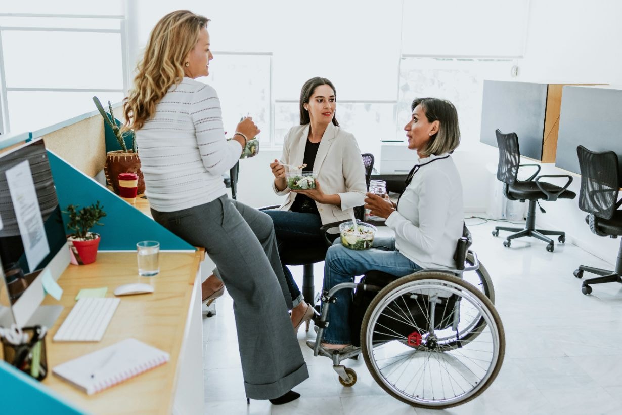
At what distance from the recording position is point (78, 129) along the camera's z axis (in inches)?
105

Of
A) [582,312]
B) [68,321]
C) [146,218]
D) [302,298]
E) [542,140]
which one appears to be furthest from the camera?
[542,140]

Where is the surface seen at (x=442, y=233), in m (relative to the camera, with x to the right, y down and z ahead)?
(0.51, 0.10, 2.37)

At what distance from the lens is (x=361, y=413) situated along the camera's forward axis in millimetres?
2496

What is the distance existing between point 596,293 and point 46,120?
3361 millimetres

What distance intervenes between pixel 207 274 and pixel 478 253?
7.56 feet

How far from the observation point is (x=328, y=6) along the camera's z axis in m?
5.57

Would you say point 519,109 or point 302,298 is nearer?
point 302,298

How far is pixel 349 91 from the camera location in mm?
5801

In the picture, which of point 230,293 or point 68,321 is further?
point 230,293

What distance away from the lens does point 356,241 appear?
2.59 meters

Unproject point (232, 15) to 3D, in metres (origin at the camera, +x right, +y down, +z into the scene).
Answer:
(-0.71, -1.73, 5.53)

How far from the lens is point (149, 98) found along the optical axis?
196 centimetres

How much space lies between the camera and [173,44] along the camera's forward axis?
2.00m

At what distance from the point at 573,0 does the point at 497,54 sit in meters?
0.98

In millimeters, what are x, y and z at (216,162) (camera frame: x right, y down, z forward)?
(-314, -150, 2023)

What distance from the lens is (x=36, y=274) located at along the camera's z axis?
1534 millimetres

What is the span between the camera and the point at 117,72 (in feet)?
18.2

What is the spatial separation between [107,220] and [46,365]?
0.82 meters

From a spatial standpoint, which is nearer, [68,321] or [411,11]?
[68,321]

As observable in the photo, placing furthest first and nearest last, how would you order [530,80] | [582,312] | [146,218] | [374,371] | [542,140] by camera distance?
1. [530,80]
2. [542,140]
3. [582,312]
4. [374,371]
5. [146,218]

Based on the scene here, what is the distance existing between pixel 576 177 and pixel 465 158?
114 cm

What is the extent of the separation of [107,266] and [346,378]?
1.21m
